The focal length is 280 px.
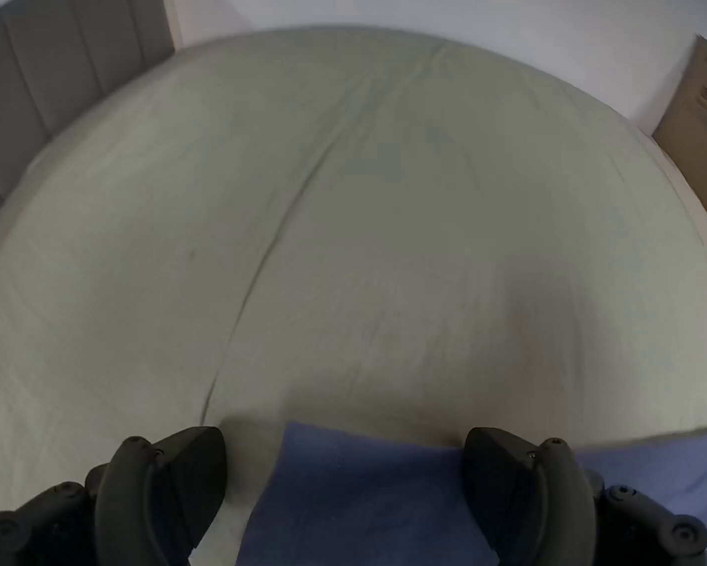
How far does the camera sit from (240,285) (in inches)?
4.74

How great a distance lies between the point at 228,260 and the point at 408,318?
87 millimetres

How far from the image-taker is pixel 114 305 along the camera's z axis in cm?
11.3

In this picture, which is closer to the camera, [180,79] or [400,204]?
[400,204]

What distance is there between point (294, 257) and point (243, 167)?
0.084m

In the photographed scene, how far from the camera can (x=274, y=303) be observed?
11.6cm

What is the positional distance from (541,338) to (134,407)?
184mm

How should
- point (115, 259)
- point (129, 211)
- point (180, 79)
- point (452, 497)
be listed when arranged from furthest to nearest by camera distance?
point (180, 79)
point (129, 211)
point (115, 259)
point (452, 497)

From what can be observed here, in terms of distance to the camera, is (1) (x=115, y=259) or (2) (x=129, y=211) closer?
(1) (x=115, y=259)

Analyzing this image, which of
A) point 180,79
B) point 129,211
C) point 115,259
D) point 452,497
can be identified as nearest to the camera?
point 452,497

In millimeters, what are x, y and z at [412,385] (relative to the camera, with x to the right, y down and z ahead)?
(22, 38, 101)

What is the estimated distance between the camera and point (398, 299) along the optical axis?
0.119 meters

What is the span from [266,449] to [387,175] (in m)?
0.153

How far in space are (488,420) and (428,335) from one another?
1.68 inches

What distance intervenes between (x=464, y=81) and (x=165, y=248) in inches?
14.40

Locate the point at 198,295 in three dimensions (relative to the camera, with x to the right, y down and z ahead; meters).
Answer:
(-0.071, 0.005, 0.117)

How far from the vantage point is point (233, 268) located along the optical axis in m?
0.125

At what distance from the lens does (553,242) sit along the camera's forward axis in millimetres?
143

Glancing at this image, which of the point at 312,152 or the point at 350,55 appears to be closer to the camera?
the point at 312,152

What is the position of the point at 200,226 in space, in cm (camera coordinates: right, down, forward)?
(-8.3, -3.2, 13.8)

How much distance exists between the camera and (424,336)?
111 mm

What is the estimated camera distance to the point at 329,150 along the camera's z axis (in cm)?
17.3

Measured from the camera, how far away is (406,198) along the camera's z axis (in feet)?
0.497
